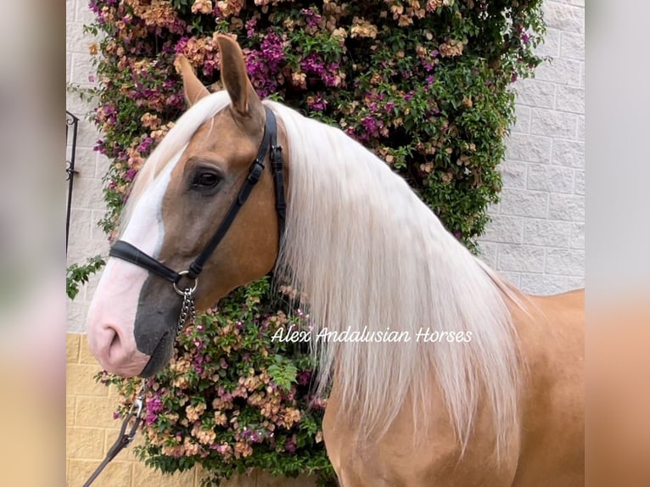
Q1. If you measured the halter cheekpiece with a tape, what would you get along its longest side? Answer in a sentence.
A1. The physical length of the halter cheekpiece comes to roughly 0.33 m.

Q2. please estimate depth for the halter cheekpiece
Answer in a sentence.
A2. Along the camera's viewing axis, the halter cheekpiece is 1.45 m out.

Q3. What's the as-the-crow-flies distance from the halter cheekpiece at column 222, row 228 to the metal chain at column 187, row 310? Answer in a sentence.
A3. distance from the halter cheekpiece at column 222, row 228 to the metal chain at column 187, row 310 is roughly 0.17 m

